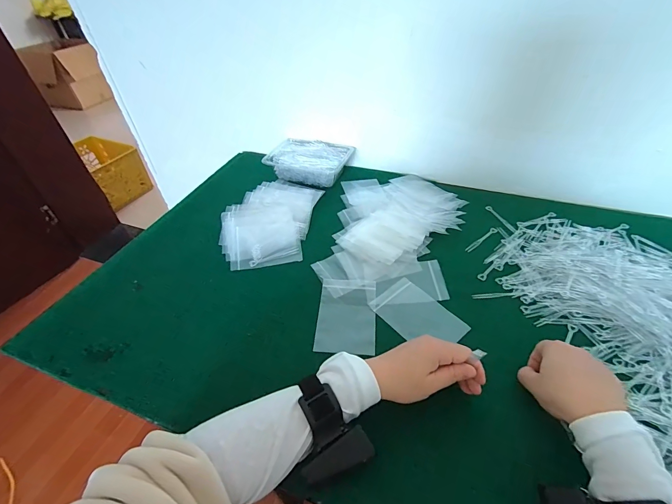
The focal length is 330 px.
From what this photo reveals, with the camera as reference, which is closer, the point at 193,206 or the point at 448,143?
the point at 193,206

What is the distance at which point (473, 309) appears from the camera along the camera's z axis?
18.67 inches

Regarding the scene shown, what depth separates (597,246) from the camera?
1.712ft

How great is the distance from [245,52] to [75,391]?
48.31 inches

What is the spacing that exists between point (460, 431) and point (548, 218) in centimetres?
43.7

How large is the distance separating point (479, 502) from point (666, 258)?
482mm

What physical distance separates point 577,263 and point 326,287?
1.251 feet

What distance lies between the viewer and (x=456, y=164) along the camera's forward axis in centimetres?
92.0

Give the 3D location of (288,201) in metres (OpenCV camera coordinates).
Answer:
(-0.092, -0.097, 0.633)

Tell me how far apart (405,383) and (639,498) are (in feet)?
0.62

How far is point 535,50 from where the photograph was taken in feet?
2.40

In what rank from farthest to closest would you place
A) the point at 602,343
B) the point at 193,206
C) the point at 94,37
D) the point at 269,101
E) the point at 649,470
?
the point at 269,101 > the point at 94,37 > the point at 193,206 > the point at 602,343 > the point at 649,470

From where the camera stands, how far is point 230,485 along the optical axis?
0.972 ft

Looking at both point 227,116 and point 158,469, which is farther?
point 227,116

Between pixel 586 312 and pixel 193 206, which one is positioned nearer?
pixel 586 312

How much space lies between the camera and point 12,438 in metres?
1.05

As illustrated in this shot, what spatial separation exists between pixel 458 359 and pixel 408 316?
12.4 cm

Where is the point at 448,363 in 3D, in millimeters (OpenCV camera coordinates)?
(121, 119, 353)

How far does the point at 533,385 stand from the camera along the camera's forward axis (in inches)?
13.96

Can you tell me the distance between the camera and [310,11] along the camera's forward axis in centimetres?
85.2

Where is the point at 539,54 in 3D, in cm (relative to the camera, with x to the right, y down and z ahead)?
(45.3, -43.9, 73.2)

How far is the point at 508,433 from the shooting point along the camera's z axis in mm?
345

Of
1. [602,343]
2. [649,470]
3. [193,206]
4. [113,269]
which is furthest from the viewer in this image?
[193,206]
